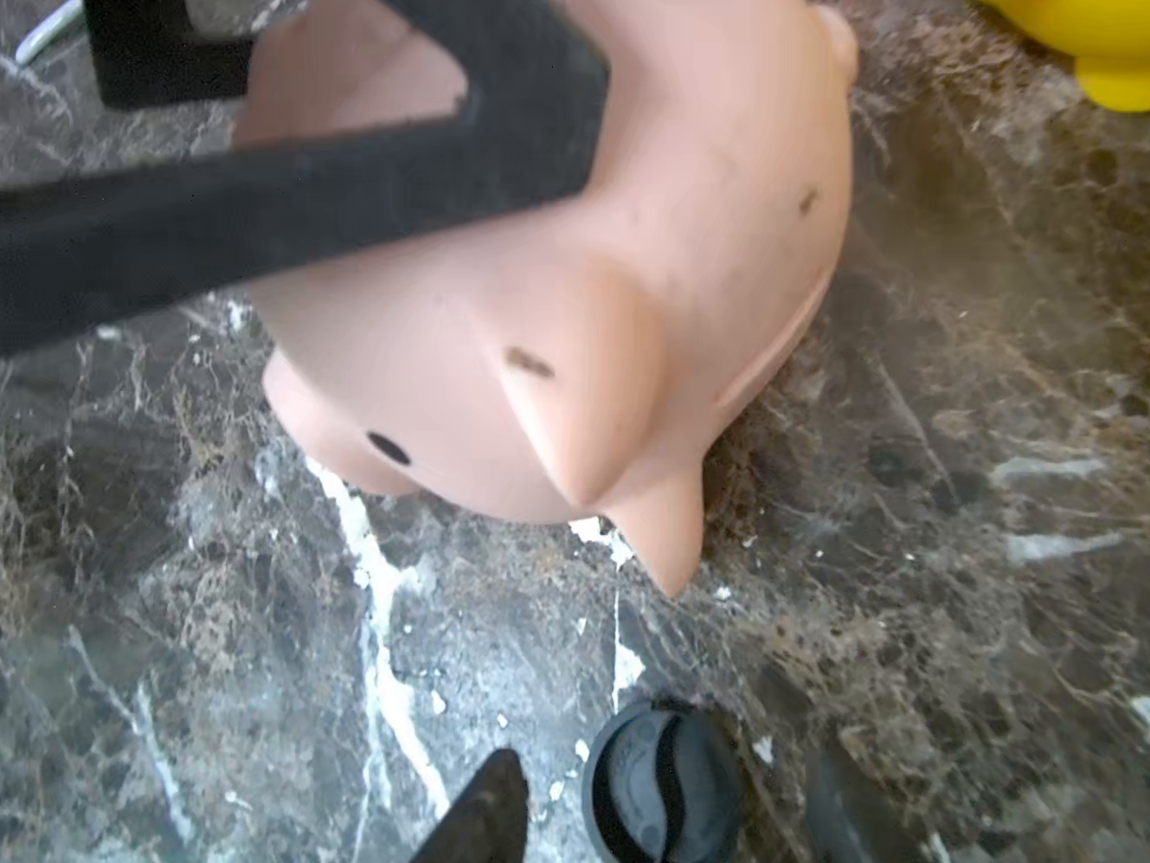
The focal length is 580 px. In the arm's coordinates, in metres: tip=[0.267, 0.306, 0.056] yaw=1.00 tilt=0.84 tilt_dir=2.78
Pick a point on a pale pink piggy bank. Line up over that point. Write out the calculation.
Pale pink piggy bank: at (555, 293)
Spot straight below the gripper: (705, 752)
Offset right in the picture ≈ -0.005 m
Offset up in the picture ≈ 0.058 m
Picture right, in the arm's axes = (cos(yaw), sin(yaw)) = (cos(1.00), sin(1.00)) = (0.540, 0.841)
Picture up, in the arm's axes = (-sin(yaw), cos(yaw)) = (-0.841, 0.540)
Move = offset right × picture right + offset up × picture up = -0.005 × (0.540, 0.841) + 0.058 × (-0.841, 0.540) = (-0.051, 0.027) m
Target = tip + move = (0.267, 0.306) + (-0.051, 0.027) = (0.216, 0.333) m
Distance to move = √((-0.051)² + 0.027²) = 0.058 m
Lined up before the move (within 0.02 m)? 0.058 ≥ 0.02, so no
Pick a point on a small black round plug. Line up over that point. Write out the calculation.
Small black round plug: at (662, 806)
Spot straight below the gripper: (705, 752)
Offset right in the picture ≈ -0.010 m
Offset up in the picture ≈ -0.010 m
Picture right, in the arm's axes = (cos(yaw), sin(yaw)) = (cos(1.00), sin(1.00)) = (0.540, 0.841)
Picture up, in the arm's axes = (-sin(yaw), cos(yaw)) = (-0.841, 0.540)
Move = offset right × picture right + offset up × picture up = -0.010 × (0.540, 0.841) + (-0.010) × (-0.841, 0.540) = (0.003, -0.014) m
Target = tip + move = (0.267, 0.306) + (0.003, -0.014) = (0.270, 0.292) m
Distance to move = √(0.003² + (-0.014)²) = 0.014 m
Lined up before the move (within 0.02 m)? 0.014 < 0.02, so yes
